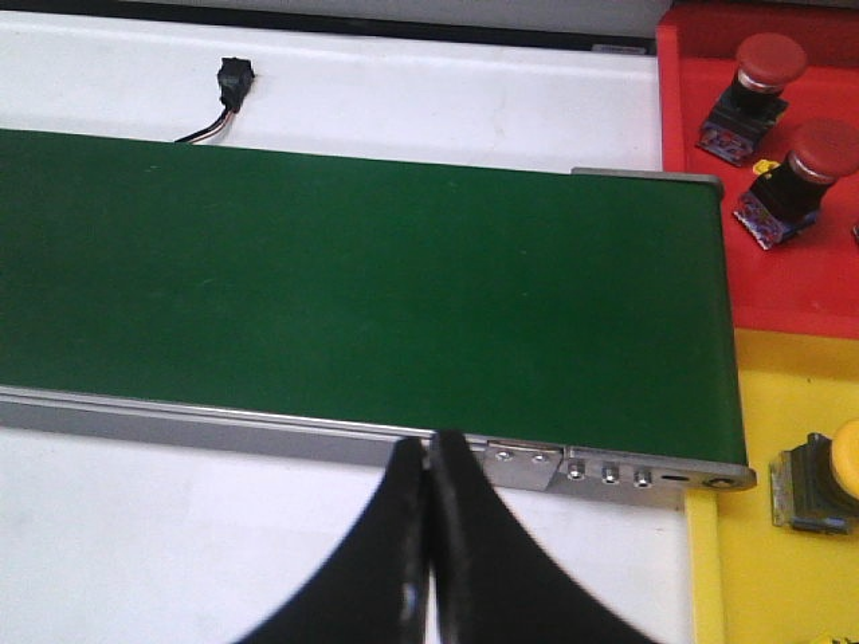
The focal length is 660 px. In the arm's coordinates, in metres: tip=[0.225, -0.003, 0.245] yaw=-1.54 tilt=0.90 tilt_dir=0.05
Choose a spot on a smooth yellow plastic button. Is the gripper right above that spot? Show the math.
Smooth yellow plastic button: at (846, 442)
Where the gripper would land: (451, 608)
Offset right in the picture ≈ 0.165 m
Offset up in the picture ≈ 0.060 m
Picture right, in the arm's axes = (cos(yaw), sin(yaw)) = (cos(-1.54), sin(-1.54)) = (0.031, -1.000)
Picture up, in the arm's axes = (-sin(yaw), cos(yaw)) = (1.000, 0.031)
Move = offset right × picture right + offset up × picture up = 0.165 × (0.031, -1.000) + 0.060 × (1.000, 0.031) = (0.065, -0.163) m
Target = tip + move = (0.225, -0.003) + (0.065, -0.163) = (0.290, -0.166) m
Length of the move = √(0.065² + (-0.163)²) = 0.175 m
Lined up (within 0.02 m)? 0.175 ≥ 0.02, so no
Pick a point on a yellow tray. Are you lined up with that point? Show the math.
Yellow tray: at (771, 584)
Where the gripper would land: (451, 608)
Offset right in the picture ≈ 0.154 m
Offset up in the picture ≈ 0.017 m
Picture right, in the arm's axes = (cos(yaw), sin(yaw)) = (cos(-1.54), sin(-1.54)) = (0.031, -1.000)
Picture up, in the arm's axes = (-sin(yaw), cos(yaw)) = (1.000, 0.031)
Move = offset right × picture right + offset up × picture up = 0.154 × (0.031, -1.000) + 0.017 × (1.000, 0.031) = (0.022, -0.153) m
Target = tip + move = (0.225, -0.003) + (0.022, -0.153) = (0.247, -0.156) m
Length of the move = √(0.022² + (-0.153)²) = 0.155 m
Lined up (within 0.02 m)? 0.155 ≥ 0.02, so no
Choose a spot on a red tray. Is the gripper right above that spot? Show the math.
Red tray: at (797, 287)
Where the gripper would land: (451, 608)
Offset right in the picture ≈ 0.210 m
Offset up in the picture ≈ 0.179 m
Picture right, in the arm's axes = (cos(yaw), sin(yaw)) = (cos(-1.54), sin(-1.54)) = (0.031, -1.000)
Picture up, in the arm's axes = (-sin(yaw), cos(yaw)) = (1.000, 0.031)
Move = offset right × picture right + offset up × picture up = 0.210 × (0.031, -1.000) + 0.179 × (1.000, 0.031) = (0.186, -0.204) m
Target = tip + move = (0.225, -0.003) + (0.186, -0.204) = (0.411, -0.207) m
Length of the move = √(0.186² + (-0.204)²) = 0.276 m
Lined up (within 0.02 m)? 0.276 ≥ 0.02, so no
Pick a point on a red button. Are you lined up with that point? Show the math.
Red button: at (773, 59)
Where the gripper would land: (451, 608)
Offset right in the picture ≈ 0.192 m
Offset up in the picture ≈ 0.280 m
Picture right, in the arm's axes = (cos(yaw), sin(yaw)) = (cos(-1.54), sin(-1.54)) = (0.031, -1.000)
Picture up, in the arm's axes = (-sin(yaw), cos(yaw)) = (1.000, 0.031)
Move = offset right × picture right + offset up × picture up = 0.192 × (0.031, -1.000) + 0.280 × (1.000, 0.031) = (0.286, -0.183) m
Target = tip + move = (0.225, -0.003) + (0.286, -0.183) = (0.511, -0.186) m
Length of the move = √(0.286² + (-0.183)²) = 0.340 m
Lined up (within 0.02 m)? 0.340 ≥ 0.02, so no
